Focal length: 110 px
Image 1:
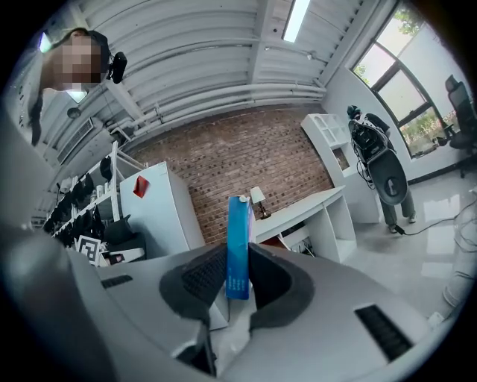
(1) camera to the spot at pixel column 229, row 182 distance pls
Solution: 1.43 metres
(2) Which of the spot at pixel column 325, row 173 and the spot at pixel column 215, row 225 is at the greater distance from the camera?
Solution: the spot at pixel column 325, row 173
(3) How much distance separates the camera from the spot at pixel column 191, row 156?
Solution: 1.45 metres
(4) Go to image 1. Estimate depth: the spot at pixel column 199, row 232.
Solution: 1.14 metres
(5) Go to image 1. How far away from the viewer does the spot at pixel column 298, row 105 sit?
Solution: 1.89 metres
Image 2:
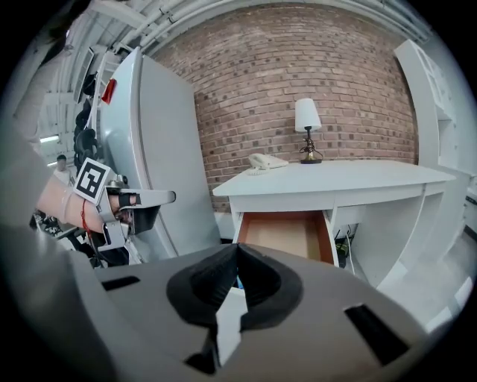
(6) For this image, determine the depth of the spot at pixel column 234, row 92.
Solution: 0.68 metres
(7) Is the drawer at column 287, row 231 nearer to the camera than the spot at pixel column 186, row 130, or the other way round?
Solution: the drawer at column 287, row 231
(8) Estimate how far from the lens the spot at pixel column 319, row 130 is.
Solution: 0.62 metres
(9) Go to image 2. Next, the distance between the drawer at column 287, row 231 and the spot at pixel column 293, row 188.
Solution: 0.24 metres
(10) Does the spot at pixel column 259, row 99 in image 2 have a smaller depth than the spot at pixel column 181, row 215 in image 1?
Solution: yes
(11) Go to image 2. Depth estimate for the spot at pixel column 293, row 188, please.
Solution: 0.24 metres
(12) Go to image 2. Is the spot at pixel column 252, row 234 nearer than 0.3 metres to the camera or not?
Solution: no
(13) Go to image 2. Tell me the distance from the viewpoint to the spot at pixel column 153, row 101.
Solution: 0.39 metres
